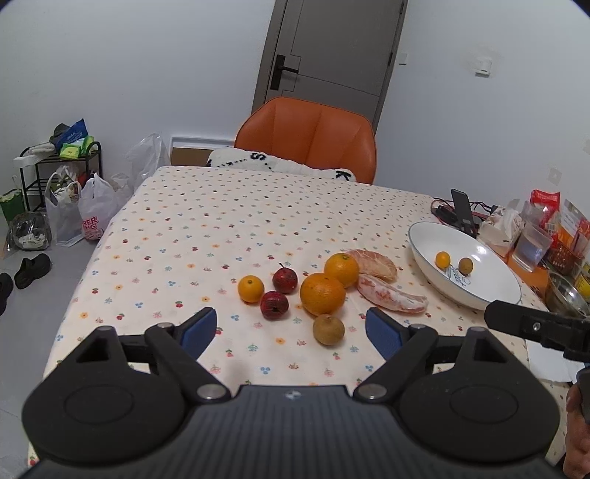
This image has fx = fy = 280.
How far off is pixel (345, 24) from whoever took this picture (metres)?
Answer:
approximately 1.329 metres
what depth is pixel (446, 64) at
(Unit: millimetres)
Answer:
approximately 1081 millimetres
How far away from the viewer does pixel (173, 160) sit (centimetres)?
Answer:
approximately 155.0 centimetres
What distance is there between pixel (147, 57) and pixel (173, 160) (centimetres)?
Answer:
approximately 71.9 centimetres
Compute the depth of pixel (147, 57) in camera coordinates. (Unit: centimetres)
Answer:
approximately 119.1 centimetres
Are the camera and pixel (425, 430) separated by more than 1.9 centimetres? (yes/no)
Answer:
yes
